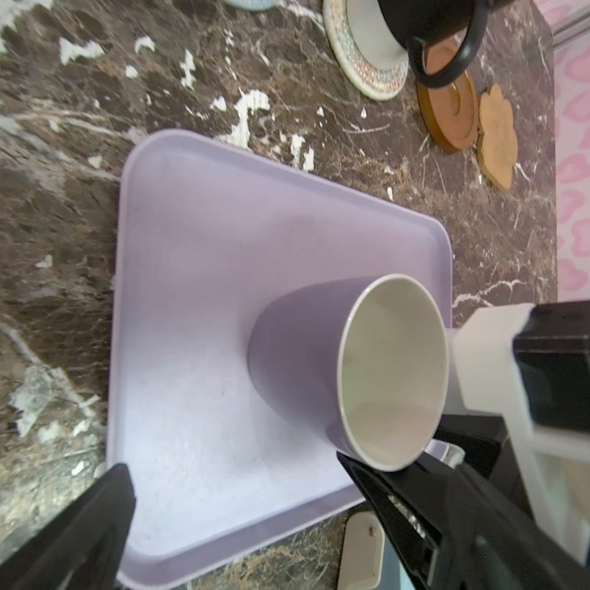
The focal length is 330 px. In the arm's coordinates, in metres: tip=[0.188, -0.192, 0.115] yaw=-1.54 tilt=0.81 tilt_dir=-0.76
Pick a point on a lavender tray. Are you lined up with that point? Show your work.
Lavender tray: at (216, 245)
Spot straight below the gripper: (165, 407)
Offset right in the picture ≈ 0.028 m
Offset up in the picture ≈ 0.085 m
Picture right, in the arm's axes = (cos(yaw), sin(yaw)) = (cos(-1.54), sin(-1.54)) = (0.031, -1.000)
Picture up, in the arm's axes = (-sin(yaw), cos(yaw)) = (1.000, 0.031)
Move = offset right × picture right + offset up × picture up = 0.028 × (0.031, -1.000) + 0.085 × (1.000, 0.031) = (0.086, -0.025) m
New position = tip + move = (0.188, -0.192) + (0.086, -0.025) = (0.274, -0.217) m
Length of the move = √(0.086² + (-0.025)²) = 0.090 m
Lined up (within 0.02 m)? 0.090 ≥ 0.02, so no
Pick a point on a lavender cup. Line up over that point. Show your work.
Lavender cup: at (298, 347)
Spot straight below the gripper: (165, 407)
Offset right in the picture ≈ 0.045 m
Offset up in the picture ≈ 0.031 m
Picture right, in the arm's axes = (cos(yaw), sin(yaw)) = (cos(-1.54), sin(-1.54)) = (0.031, -1.000)
Picture up, in the arm's axes = (-sin(yaw), cos(yaw)) = (1.000, 0.031)
Move = offset right × picture right + offset up × picture up = 0.045 × (0.031, -1.000) + 0.031 × (1.000, 0.031) = (0.032, -0.044) m
New position = tip + move = (0.188, -0.192) + (0.032, -0.044) = (0.220, -0.236) m
Length of the move = √(0.032² + (-0.044)²) = 0.054 m
Lined up to begin with (within 0.02 m)? 0.054 ≥ 0.02, so no
